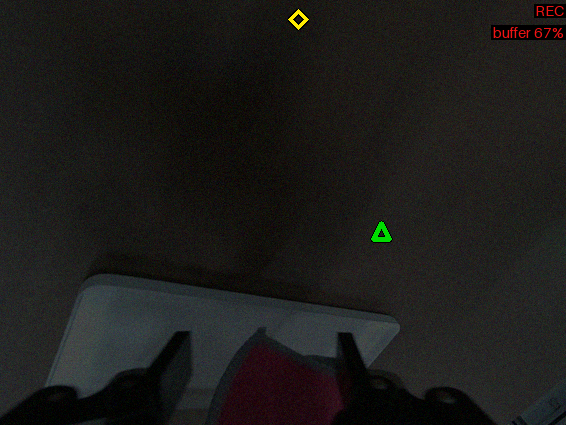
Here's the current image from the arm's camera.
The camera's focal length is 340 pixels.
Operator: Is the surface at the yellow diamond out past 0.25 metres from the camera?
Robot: no
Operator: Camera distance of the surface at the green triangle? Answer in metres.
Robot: 0.223 metres
